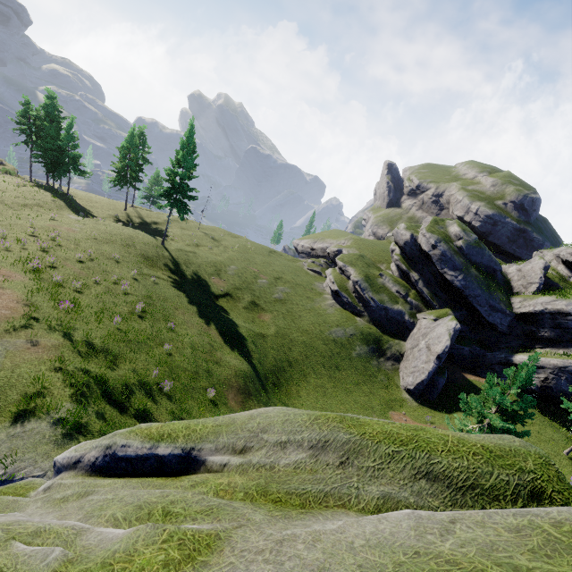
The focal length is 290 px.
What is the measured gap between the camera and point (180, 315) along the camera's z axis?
25.6m

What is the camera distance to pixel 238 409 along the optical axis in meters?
19.7

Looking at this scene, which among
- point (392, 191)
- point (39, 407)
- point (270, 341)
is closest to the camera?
point (39, 407)

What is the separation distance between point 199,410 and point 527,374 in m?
18.3

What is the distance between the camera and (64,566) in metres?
2.23

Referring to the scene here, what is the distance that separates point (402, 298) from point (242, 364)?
24.6 metres

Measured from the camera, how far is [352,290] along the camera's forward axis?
132 feet

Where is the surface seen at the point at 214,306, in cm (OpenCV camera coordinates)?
(-769, 215, 3056)

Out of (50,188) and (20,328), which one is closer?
(20,328)

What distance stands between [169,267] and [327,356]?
20.7m

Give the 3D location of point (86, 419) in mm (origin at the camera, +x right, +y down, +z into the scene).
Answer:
(-7372, 4931, 10555)

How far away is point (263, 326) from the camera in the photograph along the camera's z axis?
32.2 meters

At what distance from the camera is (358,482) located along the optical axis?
275 cm

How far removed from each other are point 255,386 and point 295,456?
20.8 metres

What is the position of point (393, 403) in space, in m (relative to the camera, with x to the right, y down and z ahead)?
(10.79, 11.78, 28.66)

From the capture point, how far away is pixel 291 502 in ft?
8.98

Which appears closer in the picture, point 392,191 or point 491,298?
point 491,298

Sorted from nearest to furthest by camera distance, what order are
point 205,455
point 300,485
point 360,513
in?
point 360,513 → point 300,485 → point 205,455

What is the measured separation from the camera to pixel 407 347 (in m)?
34.8

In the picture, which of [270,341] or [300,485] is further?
[270,341]

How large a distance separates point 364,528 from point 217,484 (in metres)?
1.73

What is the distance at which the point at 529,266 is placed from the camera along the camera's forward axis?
34.7 metres

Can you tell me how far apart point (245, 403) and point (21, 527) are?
1918 cm
